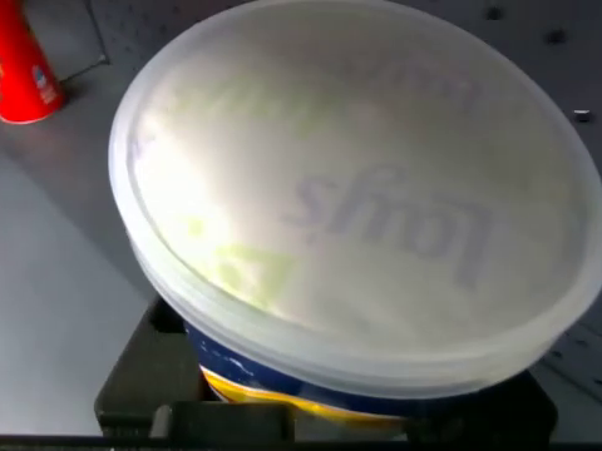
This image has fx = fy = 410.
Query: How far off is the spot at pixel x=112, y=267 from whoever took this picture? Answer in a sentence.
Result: I'd estimate 295 mm.
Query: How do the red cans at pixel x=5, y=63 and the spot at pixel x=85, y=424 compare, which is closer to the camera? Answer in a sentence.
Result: The nearer one is the spot at pixel x=85, y=424.
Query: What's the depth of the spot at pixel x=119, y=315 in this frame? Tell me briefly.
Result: Depth: 273 mm.
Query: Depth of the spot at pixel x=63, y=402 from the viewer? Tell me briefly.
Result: Roughly 236 mm from the viewpoint.
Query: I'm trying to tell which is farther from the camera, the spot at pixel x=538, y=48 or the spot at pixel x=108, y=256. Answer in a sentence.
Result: The farther one is the spot at pixel x=108, y=256.
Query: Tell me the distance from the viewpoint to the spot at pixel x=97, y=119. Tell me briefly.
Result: About 391 mm from the camera.
